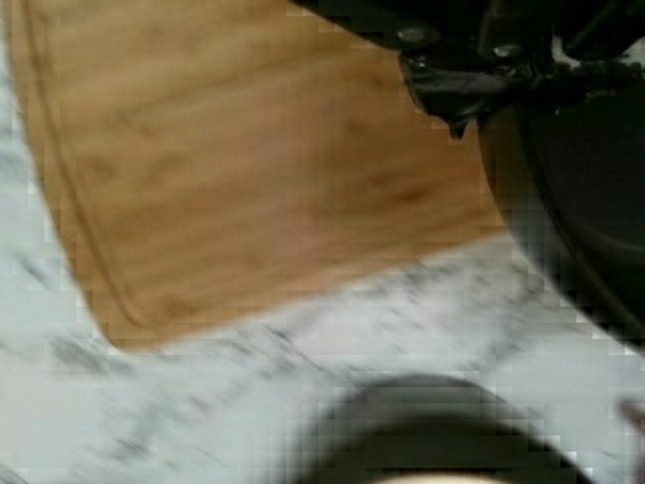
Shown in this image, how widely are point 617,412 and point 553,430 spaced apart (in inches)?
1.54

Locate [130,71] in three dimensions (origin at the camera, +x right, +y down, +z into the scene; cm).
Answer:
(-11.6, -10.3, 38.5)

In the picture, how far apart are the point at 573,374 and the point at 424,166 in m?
0.150

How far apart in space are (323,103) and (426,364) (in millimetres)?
166

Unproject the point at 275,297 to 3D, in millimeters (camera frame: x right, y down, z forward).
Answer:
(-28, 32, 367)

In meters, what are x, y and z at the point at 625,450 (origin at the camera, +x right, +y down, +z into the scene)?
(0.176, 0.121, 0.352)

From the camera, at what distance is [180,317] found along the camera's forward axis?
371 millimetres

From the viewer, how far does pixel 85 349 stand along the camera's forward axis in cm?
38.2

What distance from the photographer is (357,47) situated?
37.3 cm

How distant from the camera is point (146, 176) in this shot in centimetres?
37.8

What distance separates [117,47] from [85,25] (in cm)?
2.5

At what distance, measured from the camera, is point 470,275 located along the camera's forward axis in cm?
36.6

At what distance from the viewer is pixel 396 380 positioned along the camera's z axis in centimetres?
36.6

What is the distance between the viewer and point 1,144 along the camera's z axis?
0.394m

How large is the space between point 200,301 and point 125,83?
0.139m

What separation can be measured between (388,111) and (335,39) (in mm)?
55

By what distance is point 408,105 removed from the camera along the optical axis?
1.200 ft

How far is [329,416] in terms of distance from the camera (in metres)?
0.365
